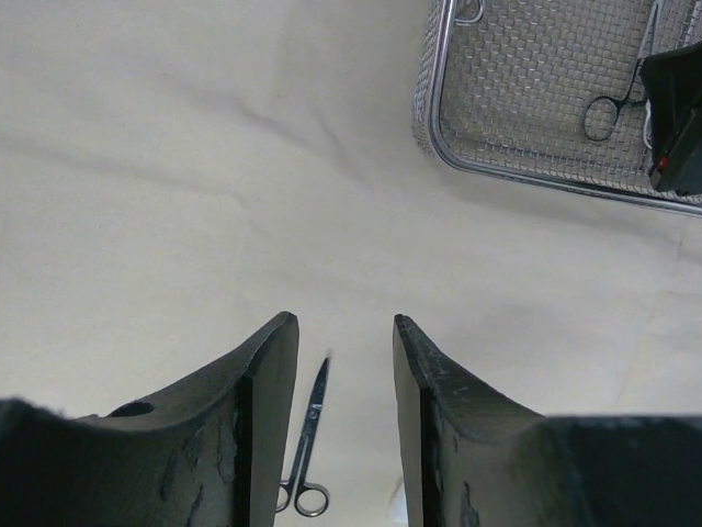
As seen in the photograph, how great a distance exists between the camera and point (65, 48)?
265mm

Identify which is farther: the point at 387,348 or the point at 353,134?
the point at 387,348

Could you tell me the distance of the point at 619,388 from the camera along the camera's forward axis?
34.9 centimetres

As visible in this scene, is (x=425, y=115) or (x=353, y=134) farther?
(x=353, y=134)

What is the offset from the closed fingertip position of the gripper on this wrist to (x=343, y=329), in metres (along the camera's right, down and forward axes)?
(-0.003, 0.026, 0.171)

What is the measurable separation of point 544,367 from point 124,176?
30.9cm

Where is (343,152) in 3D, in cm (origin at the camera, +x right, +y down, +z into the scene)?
(-0.4, -6.8, 29.0)

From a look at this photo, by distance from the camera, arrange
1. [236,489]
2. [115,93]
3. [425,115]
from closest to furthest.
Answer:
[236,489], [425,115], [115,93]

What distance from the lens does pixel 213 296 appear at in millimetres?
308

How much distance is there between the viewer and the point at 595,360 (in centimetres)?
34.2

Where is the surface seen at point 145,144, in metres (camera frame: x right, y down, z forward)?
(-0.121, -0.070, 0.281)

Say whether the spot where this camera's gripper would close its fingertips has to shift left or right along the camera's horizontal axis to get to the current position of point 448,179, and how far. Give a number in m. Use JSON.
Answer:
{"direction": "right", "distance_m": 0.063}

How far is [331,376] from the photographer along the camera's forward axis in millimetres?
329

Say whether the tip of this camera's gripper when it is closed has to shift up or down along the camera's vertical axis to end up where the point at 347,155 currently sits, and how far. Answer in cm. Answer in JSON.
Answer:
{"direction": "up", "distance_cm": 8.5}

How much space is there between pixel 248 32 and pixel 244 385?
24.1cm

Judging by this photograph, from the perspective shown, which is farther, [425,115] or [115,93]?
[115,93]

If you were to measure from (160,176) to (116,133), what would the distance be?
0.033m

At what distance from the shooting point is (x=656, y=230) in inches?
12.54

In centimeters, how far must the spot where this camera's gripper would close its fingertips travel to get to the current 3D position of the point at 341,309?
16.8

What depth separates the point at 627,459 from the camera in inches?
1.23

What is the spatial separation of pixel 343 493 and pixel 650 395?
24.7cm

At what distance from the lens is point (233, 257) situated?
0.991 feet

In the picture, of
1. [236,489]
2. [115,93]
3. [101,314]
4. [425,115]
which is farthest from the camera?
[101,314]

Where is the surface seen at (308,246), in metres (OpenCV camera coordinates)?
(-0.027, -0.011, 0.304)

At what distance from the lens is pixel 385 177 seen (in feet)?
0.971

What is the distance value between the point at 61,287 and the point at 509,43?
314 mm

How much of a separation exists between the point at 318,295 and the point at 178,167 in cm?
11.7
